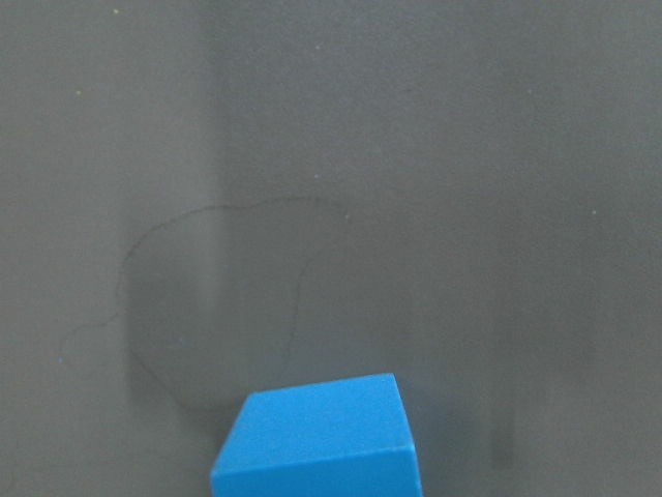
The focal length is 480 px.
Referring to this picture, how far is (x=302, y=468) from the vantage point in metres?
0.116

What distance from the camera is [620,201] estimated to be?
0.160 metres

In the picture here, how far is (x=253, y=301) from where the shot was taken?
0.164 meters

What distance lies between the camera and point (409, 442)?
118 mm

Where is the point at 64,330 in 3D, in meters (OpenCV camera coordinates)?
(-0.093, 0.029, 0.166)

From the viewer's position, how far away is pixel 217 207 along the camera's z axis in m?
0.161

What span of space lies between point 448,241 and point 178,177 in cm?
9.4

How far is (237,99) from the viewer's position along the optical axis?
158 mm

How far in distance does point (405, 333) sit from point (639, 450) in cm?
9.3

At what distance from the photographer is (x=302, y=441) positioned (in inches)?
5.00

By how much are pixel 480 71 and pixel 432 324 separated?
3.37 inches

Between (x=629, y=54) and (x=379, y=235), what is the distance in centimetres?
10.1

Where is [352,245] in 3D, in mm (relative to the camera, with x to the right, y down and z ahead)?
(7, 0, 162)

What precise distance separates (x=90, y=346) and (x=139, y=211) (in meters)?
0.051

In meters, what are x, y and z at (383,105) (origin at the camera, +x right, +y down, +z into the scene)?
(0.017, -0.047, 0.158)

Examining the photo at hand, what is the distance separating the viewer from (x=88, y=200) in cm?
16.2

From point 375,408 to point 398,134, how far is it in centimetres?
8.7

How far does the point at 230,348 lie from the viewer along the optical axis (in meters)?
0.166
